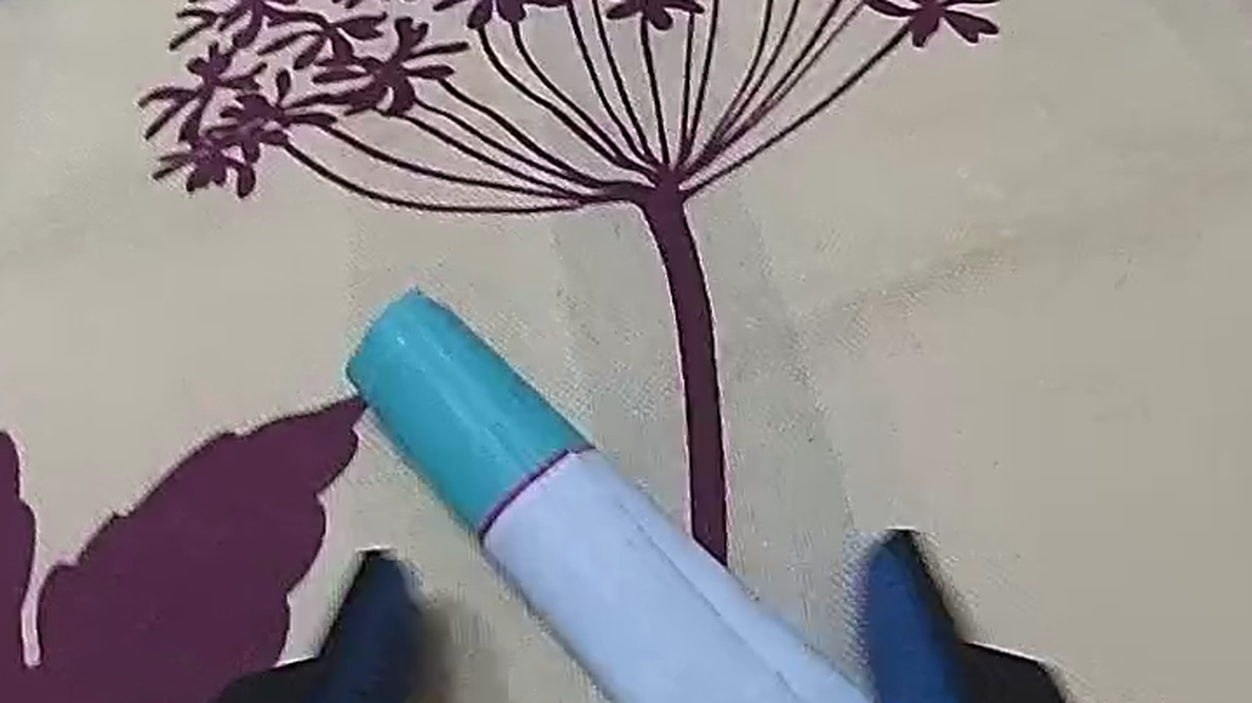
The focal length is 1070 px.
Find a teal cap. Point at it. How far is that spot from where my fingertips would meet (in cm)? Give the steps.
Where the fingertips would meet: at (633, 587), depth ≈ 13.1 cm
Teal cap: at (469, 425), depth ≈ 12.6 cm
Ahead = object depth − fingertip depth = 12.6 − 13.1 = -0.5 cm
Right of the fingertips ≈ -2.0 cm
Down from the fingertips ≈ -2.1 cm
Straight-line distance = √(ahead² + right² + down²) = √((-0.5)² + (-2.0)² + (-2.1)²) = 2.9 cm
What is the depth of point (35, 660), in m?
0.119
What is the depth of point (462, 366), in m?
0.130
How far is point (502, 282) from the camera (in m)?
0.154
